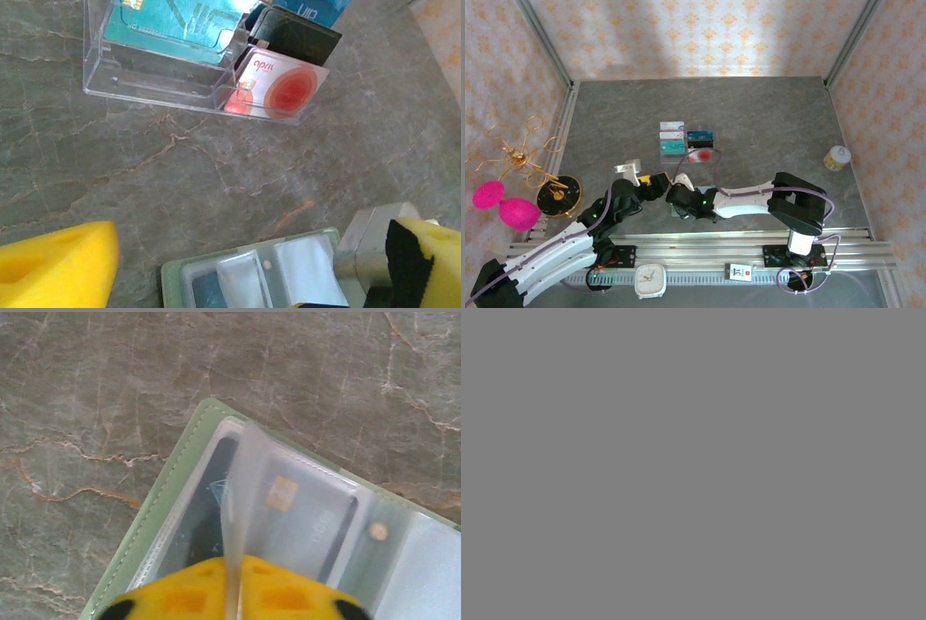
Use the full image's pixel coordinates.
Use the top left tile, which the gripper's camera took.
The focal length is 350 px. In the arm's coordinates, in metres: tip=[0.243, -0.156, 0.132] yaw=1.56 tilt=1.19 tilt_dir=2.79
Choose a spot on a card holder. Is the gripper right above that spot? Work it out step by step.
Card holder: at (175, 284)
Where the gripper would land: (96, 289)
Error right in the image ~ 0.044 m
Error up in the image ~ 0.005 m
Image right, in the arm's axes = (cos(yaw), sin(yaw)) = (cos(1.56), sin(1.56)) = (0.011, 1.000)
Image up, in the arm's axes = (-sin(yaw), cos(yaw)) = (-1.000, 0.011)
Move = error right * image right + error up * image up = 0.044 * (0.011, 1.000) + 0.005 * (-1.000, 0.011) = (-0.005, 0.044) m
Target = tip + move = (0.243, -0.156) + (-0.005, 0.044) = (0.238, -0.112) m
Length of the move = sqrt((-0.005)**2 + 0.044**2) = 0.044 m
Lined up (within 0.02 m)? 0.044 >= 0.02, so no
